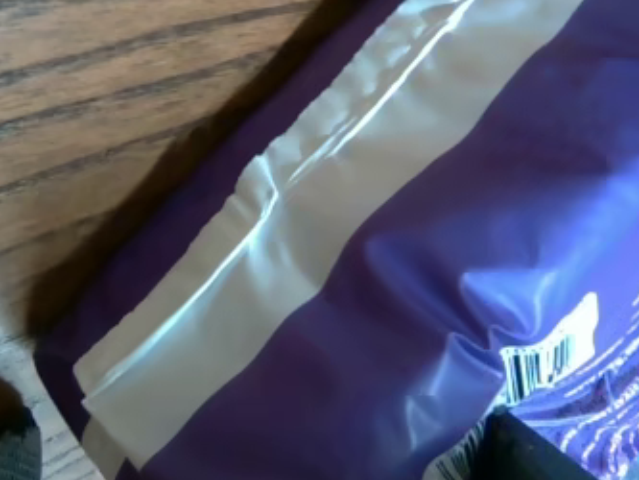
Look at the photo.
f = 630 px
The distance from the camera to point (455, 196) comes out to 82 millimeters.
Point (22, 431) sits 85 millimeters from the camera.
The distance from the camera to point (463, 400) comes out to 76 millimeters.
From where the picture was taken, point (396, 296) is about 77 millimeters away.
Between point (22, 431) and point (284, 411), the distance is 40 millimeters.
